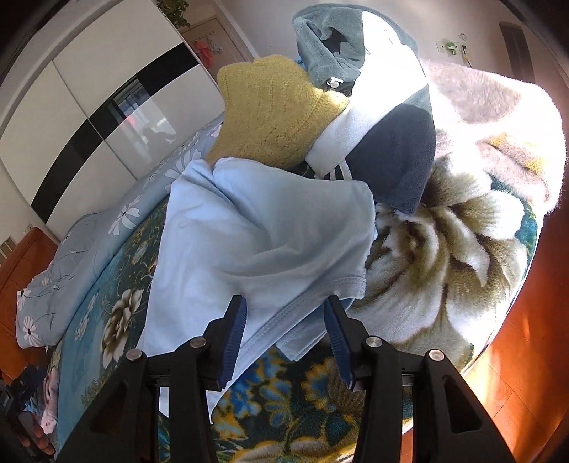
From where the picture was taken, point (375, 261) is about 15.2 centimeters away.
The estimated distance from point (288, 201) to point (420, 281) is 10.8 centimeters.
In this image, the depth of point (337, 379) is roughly 11.6 centimeters.
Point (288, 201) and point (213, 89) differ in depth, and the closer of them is point (288, 201).
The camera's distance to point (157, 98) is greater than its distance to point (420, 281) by 117.0 centimeters.
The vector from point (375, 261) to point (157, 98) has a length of 202.8 centimeters.
